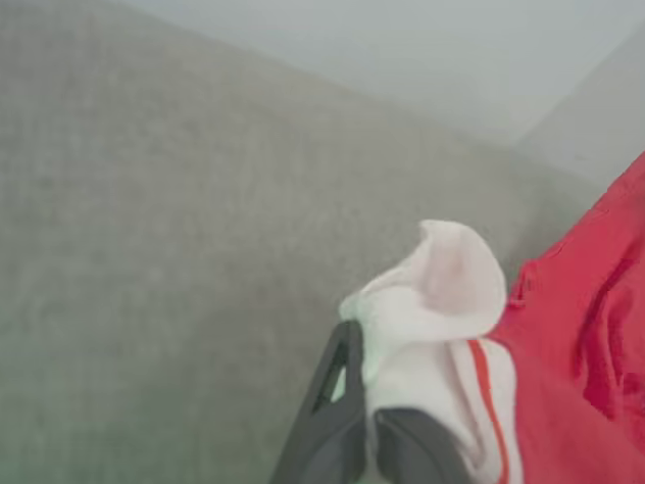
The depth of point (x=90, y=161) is 7 in.
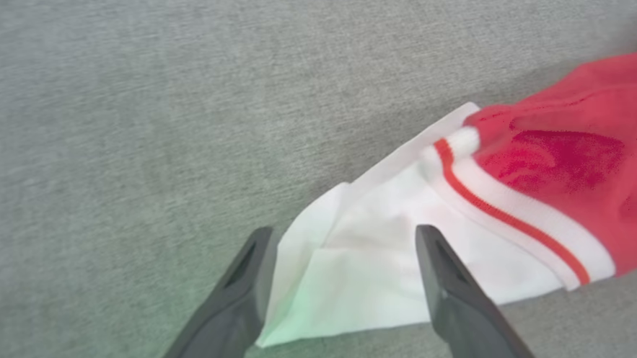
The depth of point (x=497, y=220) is 5 in.
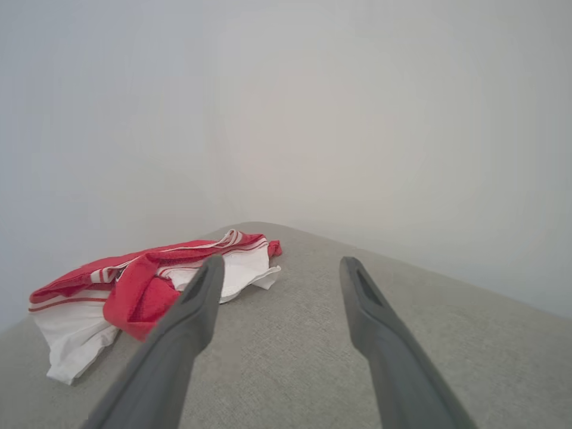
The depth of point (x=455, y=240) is 17 in.
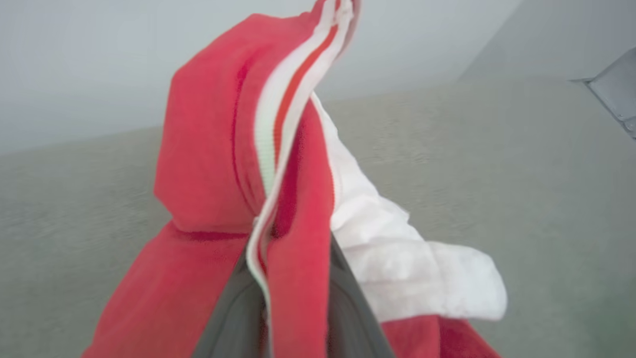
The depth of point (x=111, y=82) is 12 in.
